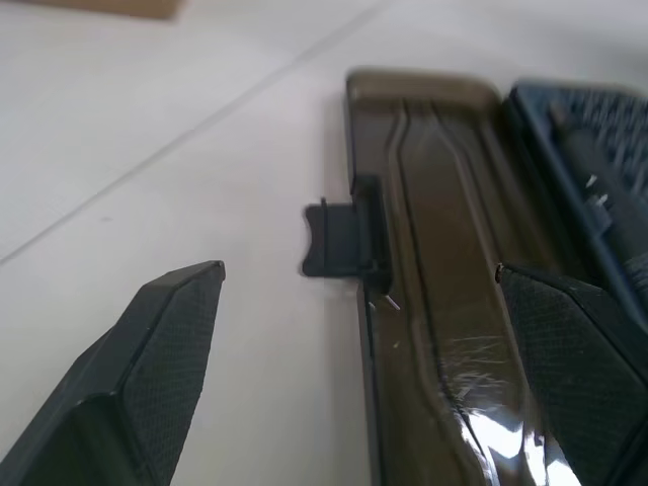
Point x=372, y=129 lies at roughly 19 cm from the camera.
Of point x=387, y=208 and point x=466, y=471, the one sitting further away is point x=387, y=208.
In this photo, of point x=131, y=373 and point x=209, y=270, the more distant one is point x=209, y=270.
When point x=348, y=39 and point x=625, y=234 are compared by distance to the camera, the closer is point x=625, y=234.
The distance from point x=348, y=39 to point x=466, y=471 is 24 cm.
